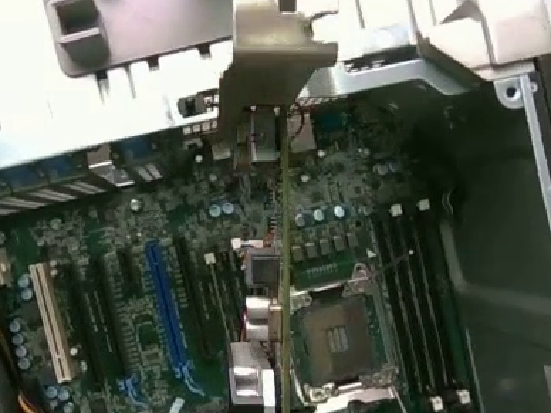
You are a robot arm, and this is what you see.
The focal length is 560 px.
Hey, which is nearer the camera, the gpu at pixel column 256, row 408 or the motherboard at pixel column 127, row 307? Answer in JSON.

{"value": "gpu"}

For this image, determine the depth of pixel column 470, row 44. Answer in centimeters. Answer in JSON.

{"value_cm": 27.8}

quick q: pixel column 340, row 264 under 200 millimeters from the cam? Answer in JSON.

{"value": false}

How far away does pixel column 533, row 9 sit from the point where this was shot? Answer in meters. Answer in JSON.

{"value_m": 0.279}

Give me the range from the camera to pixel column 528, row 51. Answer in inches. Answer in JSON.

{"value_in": 10.9}

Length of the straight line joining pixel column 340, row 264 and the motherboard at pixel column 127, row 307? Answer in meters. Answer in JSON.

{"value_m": 0.158}

